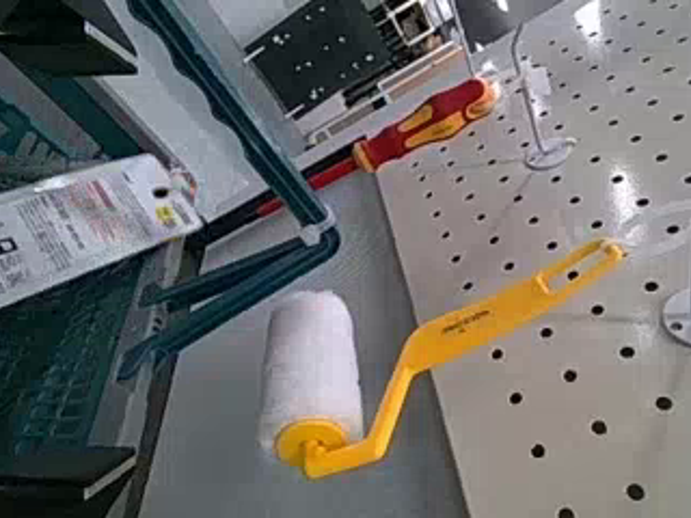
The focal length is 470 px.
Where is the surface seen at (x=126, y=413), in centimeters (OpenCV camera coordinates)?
(-9.5, 6.8, 20.9)

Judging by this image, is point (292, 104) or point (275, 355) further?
point (292, 104)

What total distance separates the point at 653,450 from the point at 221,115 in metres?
0.219

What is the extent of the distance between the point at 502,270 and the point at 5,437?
0.289 metres

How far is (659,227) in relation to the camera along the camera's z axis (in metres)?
0.253

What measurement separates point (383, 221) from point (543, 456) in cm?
28.2

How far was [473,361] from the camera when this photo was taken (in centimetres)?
25.9

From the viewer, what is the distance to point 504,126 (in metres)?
0.402

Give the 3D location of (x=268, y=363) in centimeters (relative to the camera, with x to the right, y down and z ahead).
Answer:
(-3.2, 4.5, 20.2)

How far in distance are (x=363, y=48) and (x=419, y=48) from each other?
0.819 m

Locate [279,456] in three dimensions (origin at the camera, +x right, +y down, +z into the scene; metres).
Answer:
(-0.025, 0.076, 0.179)

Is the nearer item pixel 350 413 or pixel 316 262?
pixel 350 413

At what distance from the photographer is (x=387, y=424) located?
17.2cm

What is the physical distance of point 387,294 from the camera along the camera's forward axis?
1.250ft

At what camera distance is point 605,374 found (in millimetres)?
215

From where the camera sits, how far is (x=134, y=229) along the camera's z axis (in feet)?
1.003

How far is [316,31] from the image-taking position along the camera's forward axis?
430.6cm

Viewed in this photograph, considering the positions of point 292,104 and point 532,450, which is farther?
point 292,104

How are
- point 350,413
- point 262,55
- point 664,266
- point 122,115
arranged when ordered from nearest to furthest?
point 350,413, point 664,266, point 122,115, point 262,55

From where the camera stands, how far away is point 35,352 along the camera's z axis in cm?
29.2

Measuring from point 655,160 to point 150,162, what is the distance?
0.330 metres

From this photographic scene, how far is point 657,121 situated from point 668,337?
0.579 feet

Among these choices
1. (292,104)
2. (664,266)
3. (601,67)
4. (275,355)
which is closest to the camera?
(275,355)
